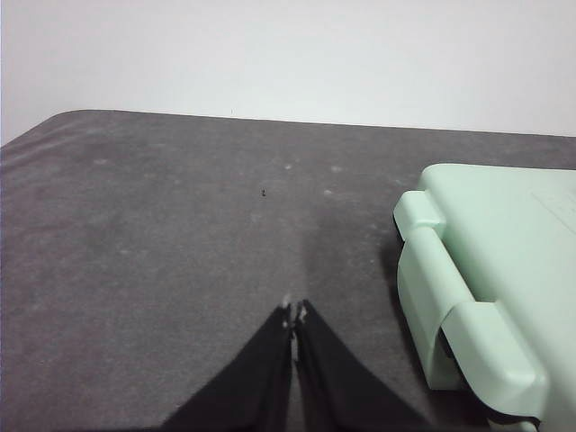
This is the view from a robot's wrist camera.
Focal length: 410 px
The depth at pixel [113, 289] is 31.6 cm.
From pixel [113, 289] to pixel [3, 160] it is 31.3 cm.
Measured in 3D, the distance from pixel [343, 366] to pixel [402, 107] is 68.0 cm.
